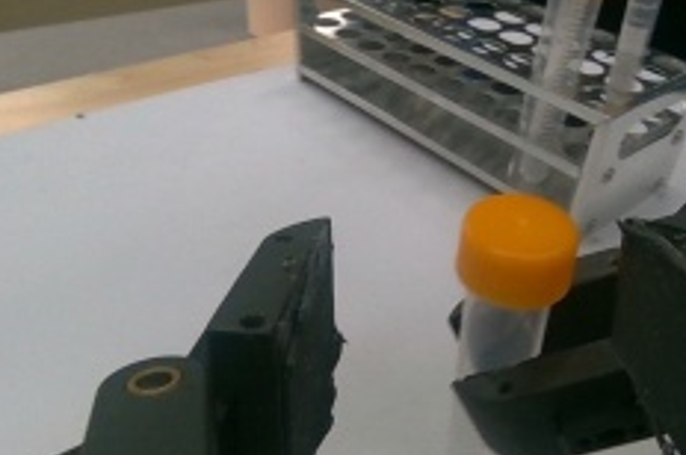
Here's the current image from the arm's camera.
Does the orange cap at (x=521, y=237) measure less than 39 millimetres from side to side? yes
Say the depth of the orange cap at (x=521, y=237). 112 millimetres
